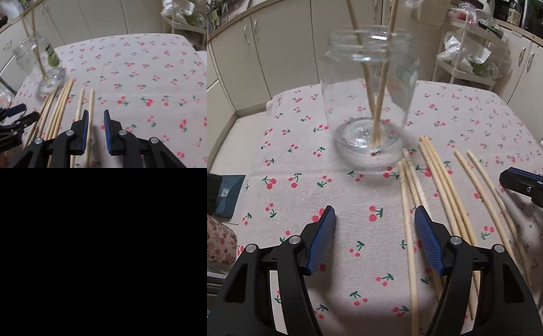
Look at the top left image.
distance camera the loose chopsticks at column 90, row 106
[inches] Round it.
6
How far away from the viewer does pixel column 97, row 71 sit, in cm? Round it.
21
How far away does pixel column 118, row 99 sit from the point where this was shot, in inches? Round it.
6
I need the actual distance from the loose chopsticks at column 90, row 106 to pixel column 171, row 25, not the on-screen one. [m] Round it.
0.75
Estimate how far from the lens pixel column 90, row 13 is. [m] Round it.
0.78
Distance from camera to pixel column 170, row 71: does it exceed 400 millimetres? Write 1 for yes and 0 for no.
0
